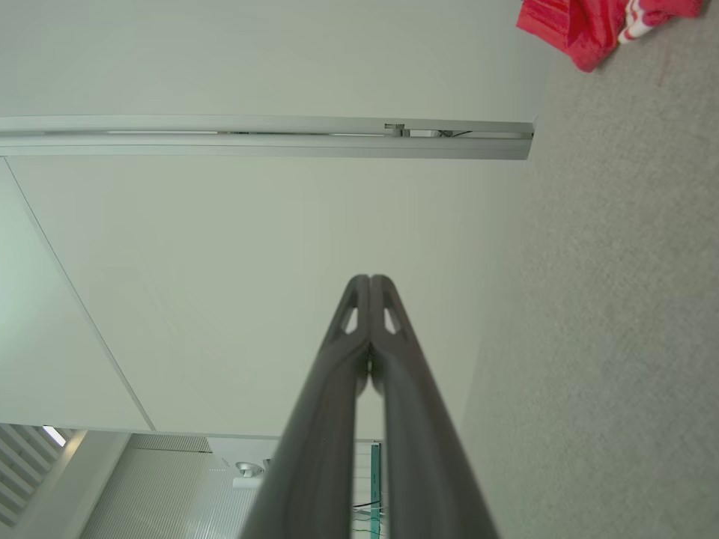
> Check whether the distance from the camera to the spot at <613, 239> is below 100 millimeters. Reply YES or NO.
NO
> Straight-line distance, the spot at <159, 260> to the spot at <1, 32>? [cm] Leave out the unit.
46.7
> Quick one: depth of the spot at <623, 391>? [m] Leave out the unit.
0.195
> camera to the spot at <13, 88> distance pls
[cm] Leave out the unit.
63.2
